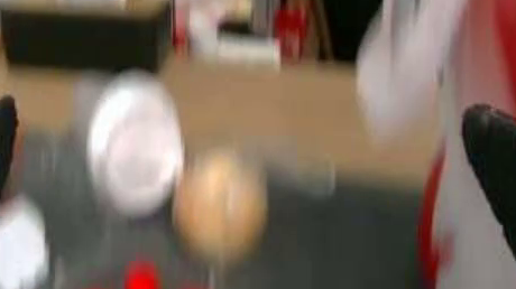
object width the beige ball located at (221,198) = 0.076 metres
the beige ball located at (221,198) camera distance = 0.437 metres
